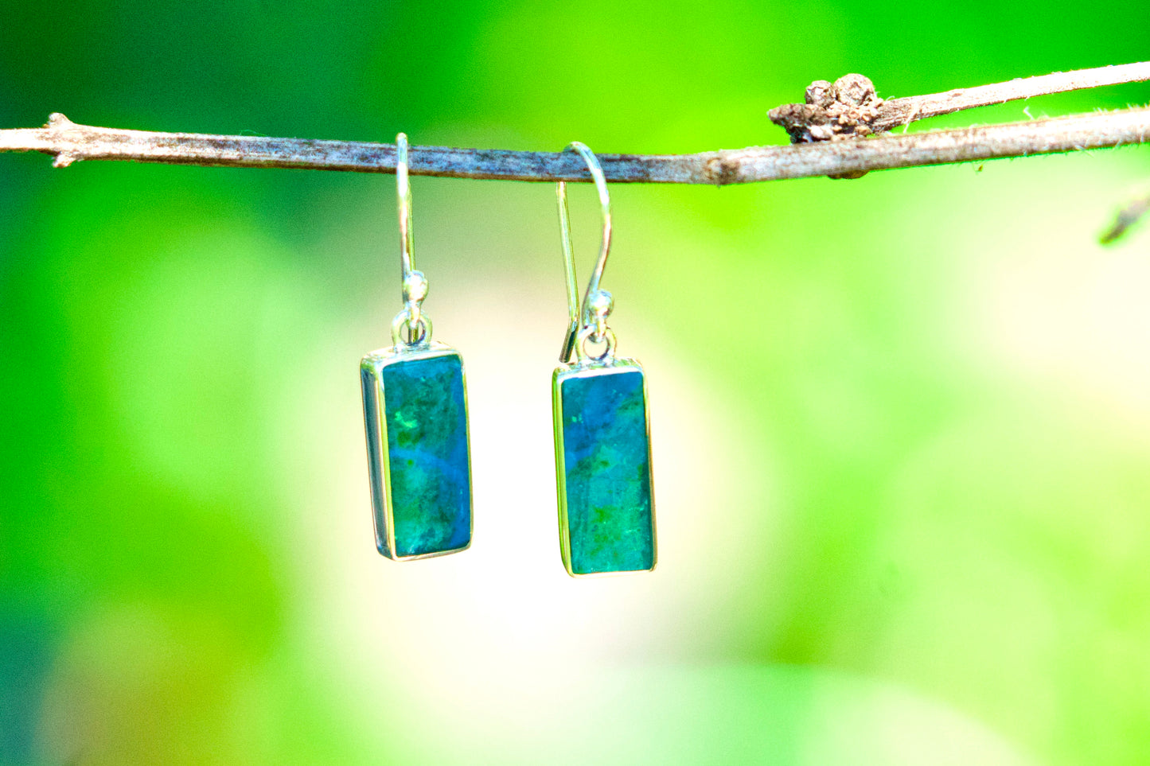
Q: Before I do anything, I need to know how wide the rectangular gemstone seen at [418, 451] is. Give it in mm. No need to be exact. Just the number.
A: 8
Q: Does the silver bezel setting seen at [381, 444] fit in 21 millimeters of space side to side? Reply YES or NO.
A: YES
Q: The rectangular gemstone seen at [418, 451], the earring seen at [599, 425]: bigger?
A: earring
